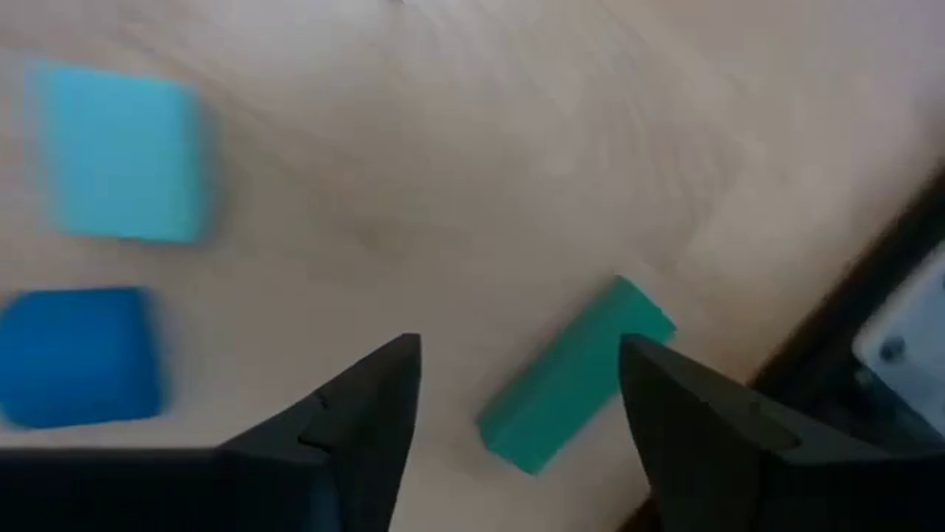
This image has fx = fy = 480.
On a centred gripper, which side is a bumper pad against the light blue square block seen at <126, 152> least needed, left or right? right
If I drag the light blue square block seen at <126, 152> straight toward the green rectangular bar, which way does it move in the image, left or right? right
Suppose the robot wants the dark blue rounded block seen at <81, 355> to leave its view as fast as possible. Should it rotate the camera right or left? right
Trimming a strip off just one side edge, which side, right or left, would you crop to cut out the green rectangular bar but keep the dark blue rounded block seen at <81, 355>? right
